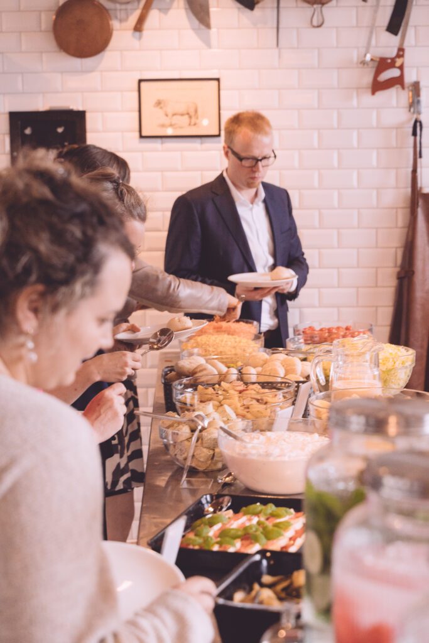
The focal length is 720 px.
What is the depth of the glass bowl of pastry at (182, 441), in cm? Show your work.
Opposite edges: (159, 435), (218, 435)
Real span ≈ 15.1 cm
Apparent span = 218 - 159 = 59 px
Depth = focal length * real span / apparent span = 720 * 15.1 / 59 = 184.3 cm
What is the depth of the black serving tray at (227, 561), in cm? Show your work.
Opposite edges: (150, 547), (300, 550)
Real span ≈ 26.5 cm
Apparent span = sqrt((300 - 150)^2 + (550 - 547)^2) = 150 px
Depth = focal length * real span / apparent span = 720 * 26.5 / 150 = 127.2 cm
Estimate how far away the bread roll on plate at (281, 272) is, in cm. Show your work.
Opposite edges: (269, 273), (294, 272)
Real span ≈ 12.3 cm
Apparent span = sqrt((294 - 269)^2 + (273 - 272)^2) = 25 px
Depth = focal length * real span / apparent span = 720 * 12.3 / 25 = 354.2 cm
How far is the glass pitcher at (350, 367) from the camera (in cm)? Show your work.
Opposite edges: (311, 366), (379, 366)
Real span ≈ 19.4 cm
Apparent span = 379 - 311 = 68 px
Depth = focal length * real span / apparent span = 720 * 19.4 / 68 = 205.4 cm
